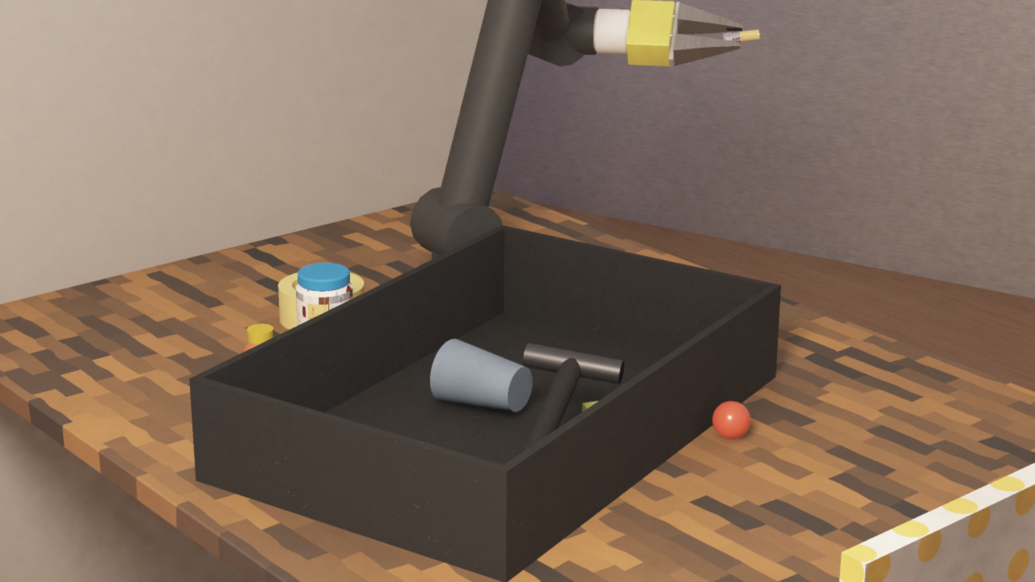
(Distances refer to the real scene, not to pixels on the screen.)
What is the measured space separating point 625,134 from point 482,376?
2.702 meters

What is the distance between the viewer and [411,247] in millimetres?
2732

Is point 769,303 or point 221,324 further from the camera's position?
point 221,324

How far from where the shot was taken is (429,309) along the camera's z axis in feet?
7.656

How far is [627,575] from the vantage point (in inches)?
72.55

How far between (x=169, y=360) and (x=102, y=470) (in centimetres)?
26.5

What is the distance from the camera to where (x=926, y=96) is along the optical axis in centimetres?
433.8

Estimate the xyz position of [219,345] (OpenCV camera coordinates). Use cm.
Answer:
(-37.7, 6.9, 238.4)

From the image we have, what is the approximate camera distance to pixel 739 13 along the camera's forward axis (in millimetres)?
4520

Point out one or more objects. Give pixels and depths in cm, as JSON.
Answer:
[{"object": "ball", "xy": [731, 419], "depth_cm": 210.8}]

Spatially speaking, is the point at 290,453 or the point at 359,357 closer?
the point at 290,453

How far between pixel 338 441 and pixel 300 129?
0.949m

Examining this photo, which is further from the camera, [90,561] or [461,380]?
[90,561]

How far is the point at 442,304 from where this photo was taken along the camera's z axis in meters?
2.356

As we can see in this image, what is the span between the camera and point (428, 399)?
7.296 feet

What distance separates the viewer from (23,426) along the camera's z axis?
2590 mm

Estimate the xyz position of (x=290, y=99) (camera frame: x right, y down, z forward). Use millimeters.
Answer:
(-328, -277, 2725)

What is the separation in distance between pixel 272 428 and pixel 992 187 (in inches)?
108.62
